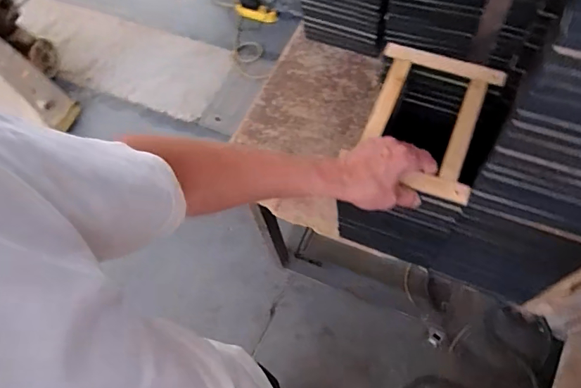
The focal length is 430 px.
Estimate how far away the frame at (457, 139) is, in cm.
61.5
